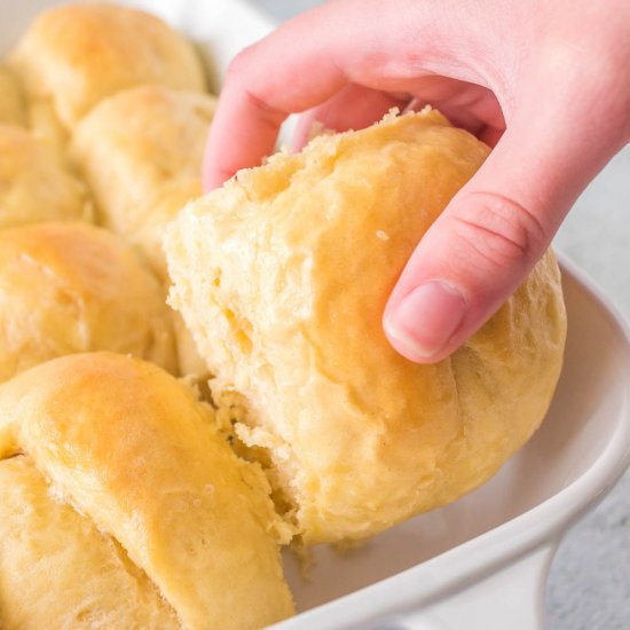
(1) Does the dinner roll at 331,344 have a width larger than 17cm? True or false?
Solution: False
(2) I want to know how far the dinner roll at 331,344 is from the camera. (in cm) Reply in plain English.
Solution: I'd say 26.1cm.
